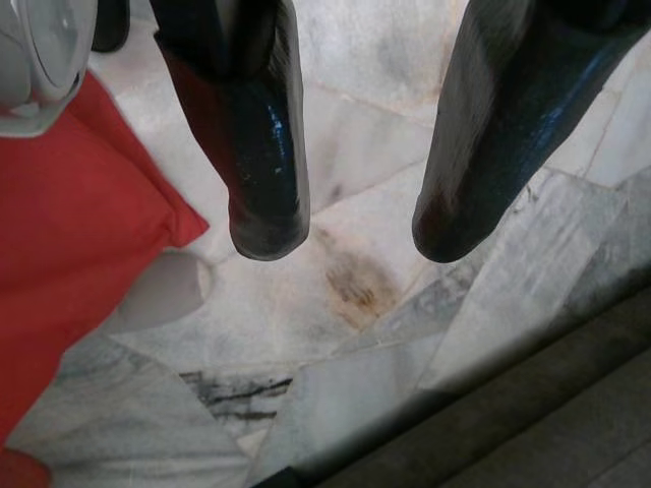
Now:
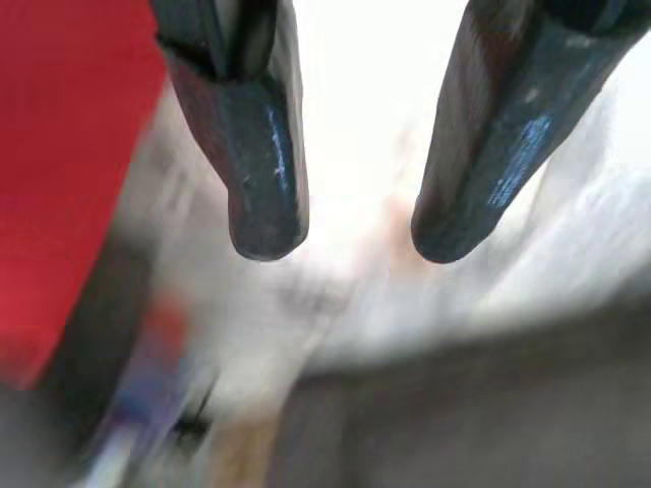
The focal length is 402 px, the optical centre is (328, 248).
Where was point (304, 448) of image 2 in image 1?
out of view
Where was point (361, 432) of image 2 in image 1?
out of view
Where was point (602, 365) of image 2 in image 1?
[597, 401]
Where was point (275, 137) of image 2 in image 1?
on the gripper
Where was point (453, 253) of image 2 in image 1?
on the gripper
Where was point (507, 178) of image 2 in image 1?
on the gripper
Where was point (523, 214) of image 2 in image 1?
hidden
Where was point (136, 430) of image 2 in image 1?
out of view
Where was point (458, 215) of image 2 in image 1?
on the gripper
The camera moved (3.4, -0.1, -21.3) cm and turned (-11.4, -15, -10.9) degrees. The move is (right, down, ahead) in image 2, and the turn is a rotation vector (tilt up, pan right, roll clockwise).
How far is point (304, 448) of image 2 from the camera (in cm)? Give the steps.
Same point in image 1: out of view, so can't triangulate
Estimated depth ≈ 90.3 cm
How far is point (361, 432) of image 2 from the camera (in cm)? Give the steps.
Same point in image 1: out of view, so can't triangulate
Estimated depth ≈ 88.1 cm
